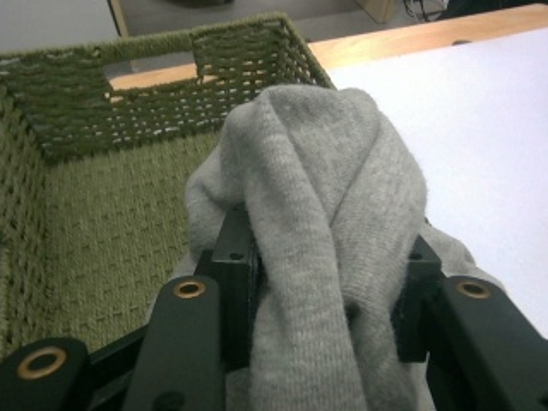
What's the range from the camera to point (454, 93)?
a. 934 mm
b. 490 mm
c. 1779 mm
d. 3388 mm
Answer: b. 490 mm
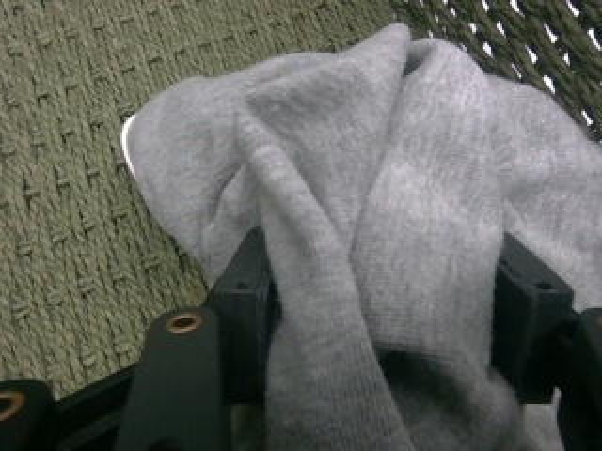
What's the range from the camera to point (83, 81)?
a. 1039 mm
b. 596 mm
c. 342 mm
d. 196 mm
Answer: d. 196 mm
